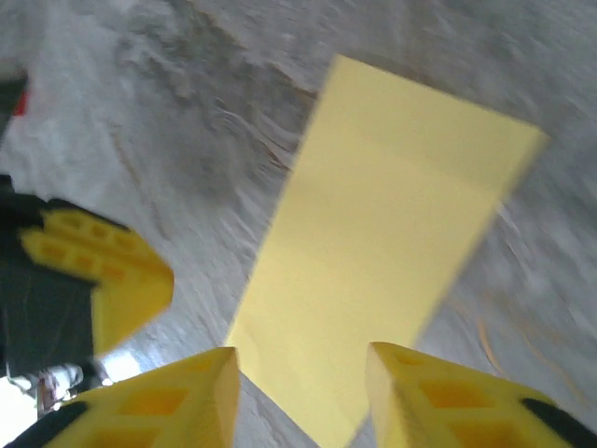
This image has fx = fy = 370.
**How much deeper does pixel [258, 173] sit in the image than pixel [44, 239]?**
Approximately 2.7 inches.

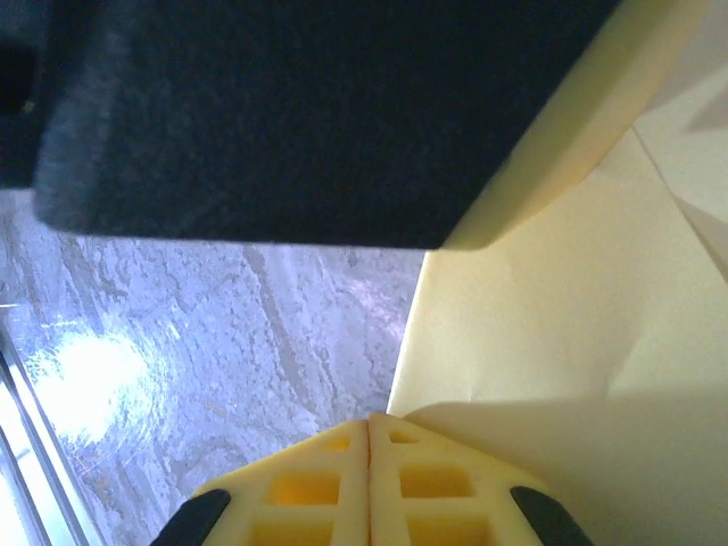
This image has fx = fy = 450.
**How much deeper does pixel [48, 440] sit in the image than pixel [477, 408]?**
Approximately 4.1 inches.

